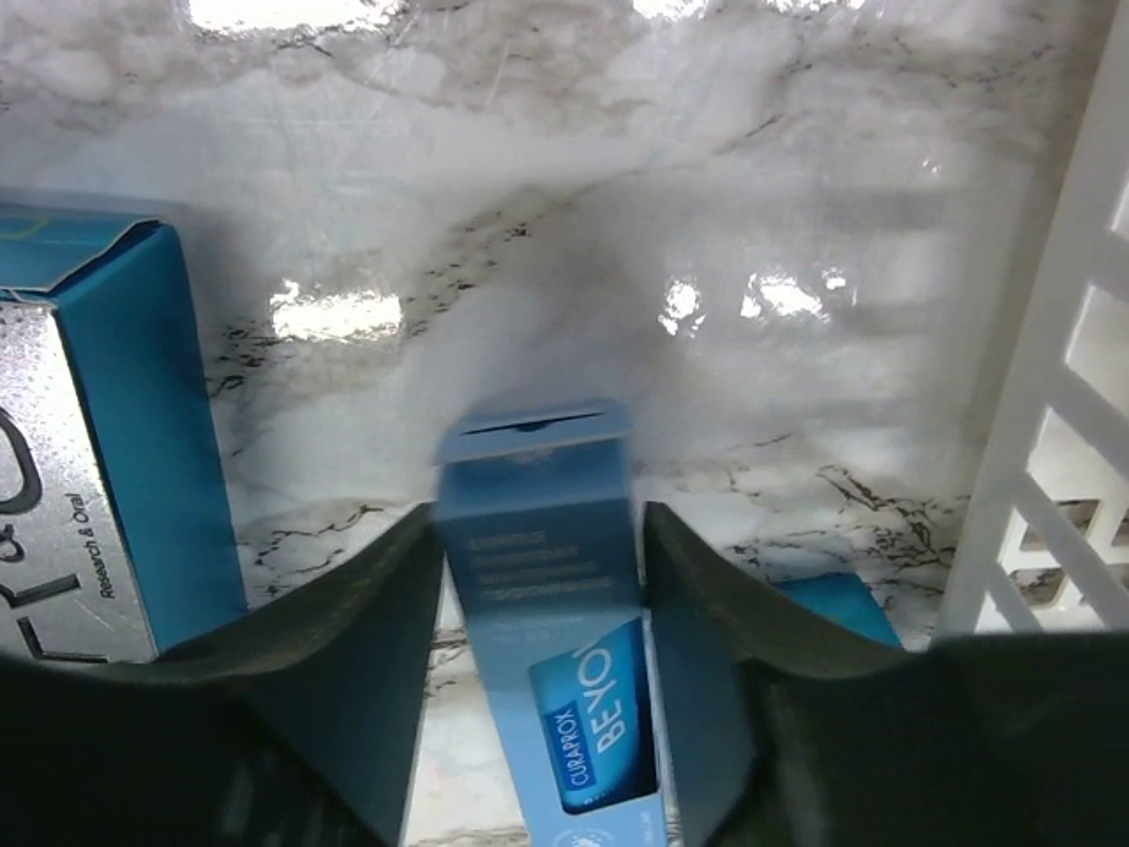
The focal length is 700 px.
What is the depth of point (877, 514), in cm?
17.0
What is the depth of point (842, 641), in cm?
7.5
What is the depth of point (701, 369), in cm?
14.7
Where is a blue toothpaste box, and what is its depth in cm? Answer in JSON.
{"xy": [531, 516], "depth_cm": 12.2}
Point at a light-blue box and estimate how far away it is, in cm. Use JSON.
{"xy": [119, 563], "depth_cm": 11.8}
